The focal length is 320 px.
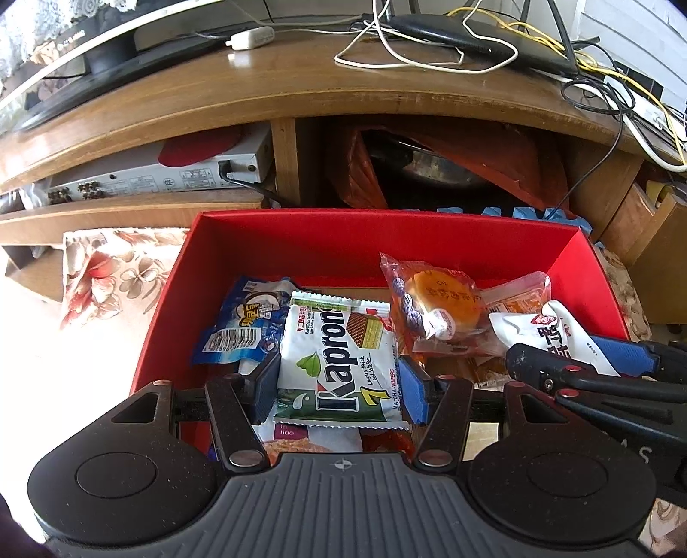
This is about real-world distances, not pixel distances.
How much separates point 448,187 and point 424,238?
0.17 meters

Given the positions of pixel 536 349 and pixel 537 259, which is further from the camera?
pixel 537 259

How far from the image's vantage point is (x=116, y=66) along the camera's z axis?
13.54 inches

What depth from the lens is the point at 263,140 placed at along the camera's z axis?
0.26 metres

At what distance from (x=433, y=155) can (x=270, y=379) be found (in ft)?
0.95

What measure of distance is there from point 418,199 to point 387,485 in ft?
1.06

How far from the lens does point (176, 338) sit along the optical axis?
166 millimetres

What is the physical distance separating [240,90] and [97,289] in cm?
22.4

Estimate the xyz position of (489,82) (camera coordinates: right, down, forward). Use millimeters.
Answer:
(124, -176, 210)

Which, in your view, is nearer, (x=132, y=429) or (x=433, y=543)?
(x=433, y=543)

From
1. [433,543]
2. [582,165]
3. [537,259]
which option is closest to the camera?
[433,543]

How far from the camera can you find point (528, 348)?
0.13 meters

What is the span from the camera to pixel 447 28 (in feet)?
0.86

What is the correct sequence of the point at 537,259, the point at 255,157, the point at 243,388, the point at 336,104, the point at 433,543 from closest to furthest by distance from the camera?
the point at 433,543, the point at 243,388, the point at 336,104, the point at 537,259, the point at 255,157

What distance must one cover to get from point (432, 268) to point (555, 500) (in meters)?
0.19

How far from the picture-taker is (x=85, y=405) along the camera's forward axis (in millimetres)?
179

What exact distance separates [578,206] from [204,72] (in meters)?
0.52

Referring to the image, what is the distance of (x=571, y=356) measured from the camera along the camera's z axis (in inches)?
5.72

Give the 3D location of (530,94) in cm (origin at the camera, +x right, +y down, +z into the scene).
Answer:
(16.3, -16.9, 20.5)

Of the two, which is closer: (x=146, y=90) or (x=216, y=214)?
(x=216, y=214)

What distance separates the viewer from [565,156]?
15.17 inches

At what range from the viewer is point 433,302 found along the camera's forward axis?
0.18m

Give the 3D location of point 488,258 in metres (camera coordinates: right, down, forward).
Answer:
(0.107, -0.023, 0.219)
